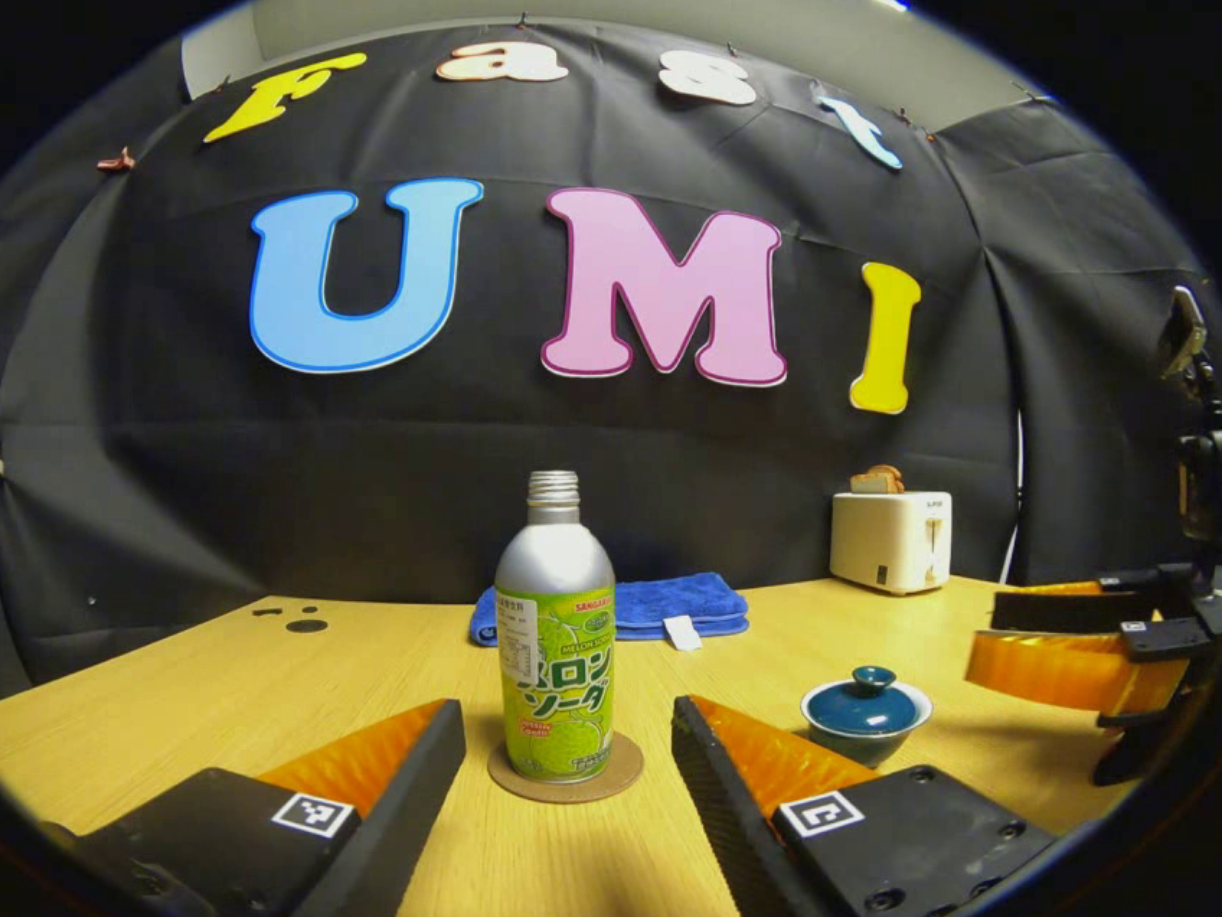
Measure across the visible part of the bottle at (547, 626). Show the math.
True size ≈ 5.5 cm
Edges: (497, 626), (614, 626)
Size in pixels = 614 − 497 = 117 px
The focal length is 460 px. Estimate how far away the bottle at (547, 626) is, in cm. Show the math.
Depth = focal length × true size / size in pixels = 460 × 5.5 / 117 = 21.6 cm
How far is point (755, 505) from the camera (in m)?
0.562
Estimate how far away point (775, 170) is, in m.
0.495
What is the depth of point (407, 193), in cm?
42.9
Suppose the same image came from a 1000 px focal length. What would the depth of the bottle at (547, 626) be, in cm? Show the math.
Depth = focal length × true size / size in pixels = 1000 × 5.5 / 117 = 47.0 cm
